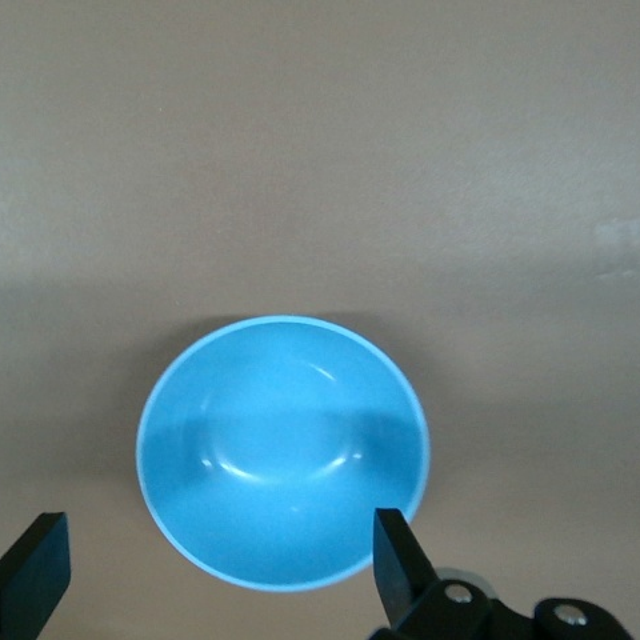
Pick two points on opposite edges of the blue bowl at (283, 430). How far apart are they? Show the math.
Physical span: about 13.3 cm
Edge pixels: (184, 554), (378, 348)
Span in the image = sqrt((378 - 184)^2 + (554 - 348)^2) = 283 px
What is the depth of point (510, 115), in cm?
26.7
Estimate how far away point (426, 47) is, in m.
0.263
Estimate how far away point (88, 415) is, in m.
0.289
